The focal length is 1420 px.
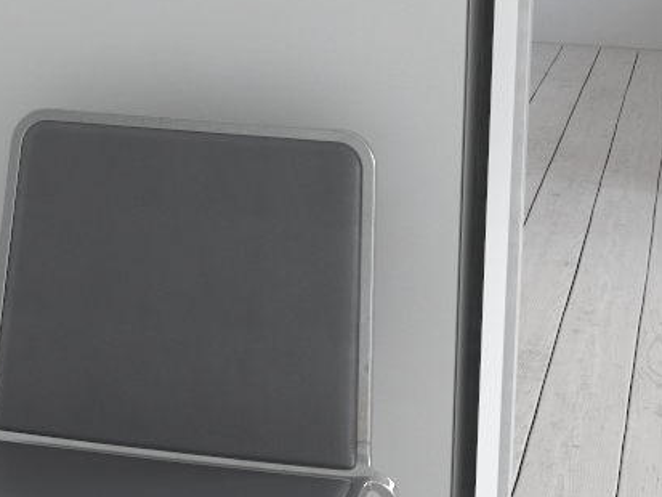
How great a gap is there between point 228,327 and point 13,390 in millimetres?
262

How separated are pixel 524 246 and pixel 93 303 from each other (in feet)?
7.26

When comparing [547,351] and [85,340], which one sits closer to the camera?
[85,340]

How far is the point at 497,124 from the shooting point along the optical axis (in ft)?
5.49

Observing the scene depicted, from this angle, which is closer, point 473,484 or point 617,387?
point 473,484

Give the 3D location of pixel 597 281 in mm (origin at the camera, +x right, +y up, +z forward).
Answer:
(646, -81, 3433)

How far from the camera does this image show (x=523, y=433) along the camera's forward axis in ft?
8.69

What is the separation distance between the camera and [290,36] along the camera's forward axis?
5.35 ft

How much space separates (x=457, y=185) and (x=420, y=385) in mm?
256

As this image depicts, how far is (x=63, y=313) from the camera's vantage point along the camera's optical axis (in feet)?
5.32

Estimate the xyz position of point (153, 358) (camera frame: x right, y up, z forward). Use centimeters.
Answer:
(-19, -12, 160)

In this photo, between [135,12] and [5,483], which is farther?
[135,12]

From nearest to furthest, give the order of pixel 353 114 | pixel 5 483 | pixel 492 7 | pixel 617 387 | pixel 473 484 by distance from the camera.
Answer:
1. pixel 5 483
2. pixel 353 114
3. pixel 492 7
4. pixel 473 484
5. pixel 617 387

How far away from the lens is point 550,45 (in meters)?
6.48

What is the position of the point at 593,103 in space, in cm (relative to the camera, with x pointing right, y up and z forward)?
(100, 55, 532)

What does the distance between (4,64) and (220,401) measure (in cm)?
50

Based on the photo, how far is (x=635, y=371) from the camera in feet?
9.58

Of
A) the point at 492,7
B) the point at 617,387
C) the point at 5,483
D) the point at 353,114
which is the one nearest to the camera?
the point at 5,483

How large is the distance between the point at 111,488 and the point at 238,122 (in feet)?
1.33

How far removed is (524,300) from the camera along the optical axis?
10.8 feet

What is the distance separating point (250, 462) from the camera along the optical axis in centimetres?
158

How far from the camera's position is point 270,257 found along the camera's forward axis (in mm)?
1560

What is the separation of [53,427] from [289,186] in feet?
1.25
